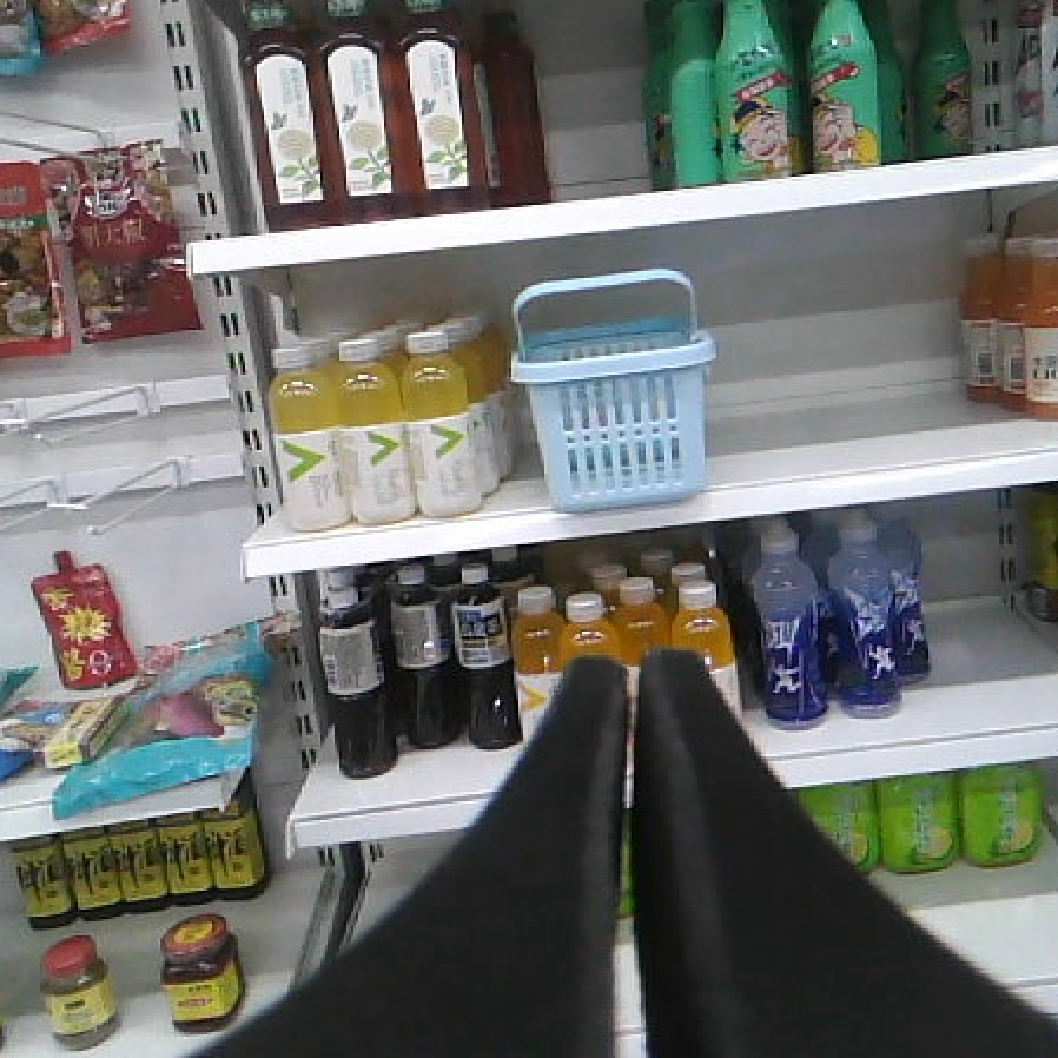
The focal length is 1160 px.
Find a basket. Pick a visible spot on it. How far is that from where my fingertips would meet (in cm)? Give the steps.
Where the fingertips would meet: pixel (632, 735), depth ≈ 12.0 cm
Basket: pixel (616, 394), depth ≈ 107.7 cm
Ahead = object depth - fingertip depth = 107.7 - 12.0 = 95.7 cm
Right of the fingertips ≈ -1.3 cm
Down from the fingertips ≈ -7.7 cm
Straight-line distance = √(ahead² + right² + down²) = √(95.7² + (-1.3)² + (-7.7)²) = 96.0 cm
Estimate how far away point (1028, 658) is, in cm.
136.8
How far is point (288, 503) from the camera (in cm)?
114.2
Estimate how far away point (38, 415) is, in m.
1.397
